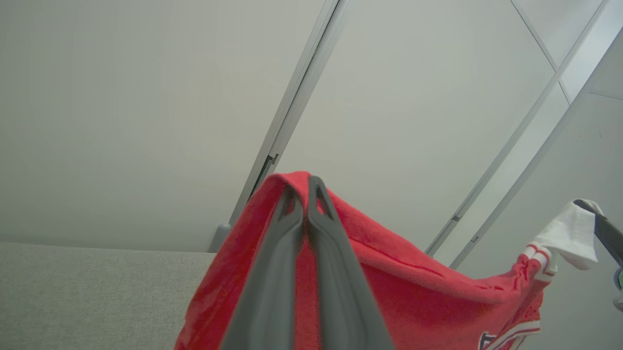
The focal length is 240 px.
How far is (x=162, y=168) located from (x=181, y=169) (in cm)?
4.1

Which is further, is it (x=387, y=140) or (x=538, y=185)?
(x=538, y=185)

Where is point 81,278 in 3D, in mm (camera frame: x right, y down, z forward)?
(-305, 146, 304)

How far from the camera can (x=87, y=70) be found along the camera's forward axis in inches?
17.51

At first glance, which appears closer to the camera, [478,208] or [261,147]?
[261,147]

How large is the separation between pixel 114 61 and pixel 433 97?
0.888 metres

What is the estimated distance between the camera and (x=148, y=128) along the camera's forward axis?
533 millimetres

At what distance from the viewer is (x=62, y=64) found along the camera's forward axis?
0.425m

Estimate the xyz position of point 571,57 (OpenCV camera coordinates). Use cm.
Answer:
(116.0, -49.8, 100.2)

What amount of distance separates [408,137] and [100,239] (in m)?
0.972

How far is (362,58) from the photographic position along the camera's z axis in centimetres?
65.8

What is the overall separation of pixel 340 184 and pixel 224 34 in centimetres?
55.8

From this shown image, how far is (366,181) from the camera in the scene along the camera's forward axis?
2.893 ft

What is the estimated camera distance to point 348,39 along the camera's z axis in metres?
0.621

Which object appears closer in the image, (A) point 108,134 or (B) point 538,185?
(A) point 108,134

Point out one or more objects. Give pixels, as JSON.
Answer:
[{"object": "sleeve", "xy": [567, 236]}]

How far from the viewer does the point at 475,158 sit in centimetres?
109.0

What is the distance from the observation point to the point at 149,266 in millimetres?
366
